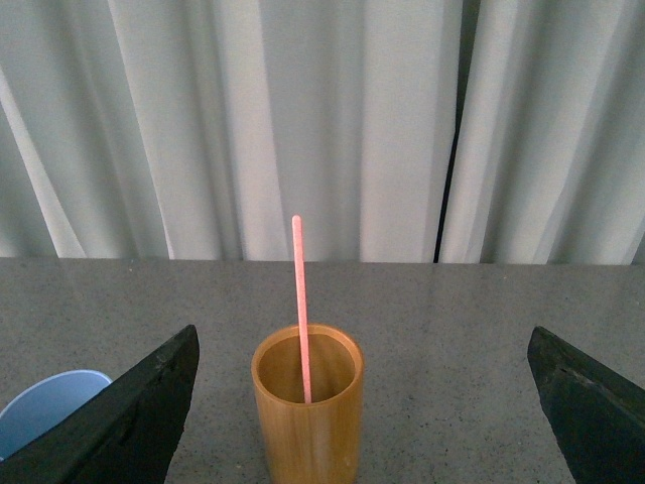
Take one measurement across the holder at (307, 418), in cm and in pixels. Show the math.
Actual span ~ 7.2 cm
Opposite edges: (256, 403), (361, 403)
Span in pixels = 361 - 256 = 105 px
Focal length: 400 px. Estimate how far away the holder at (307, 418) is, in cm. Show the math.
Distance from the camera = focal length * actual span / span in pixels = 400 * 7.2 / 105 = 27.4 cm
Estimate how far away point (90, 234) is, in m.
0.638
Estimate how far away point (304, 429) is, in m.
0.264
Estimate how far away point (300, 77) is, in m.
0.508
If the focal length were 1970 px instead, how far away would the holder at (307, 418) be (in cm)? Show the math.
Distance from the camera = focal length * actual span / span in pixels = 1970 * 7.2 / 105 = 135.1 cm
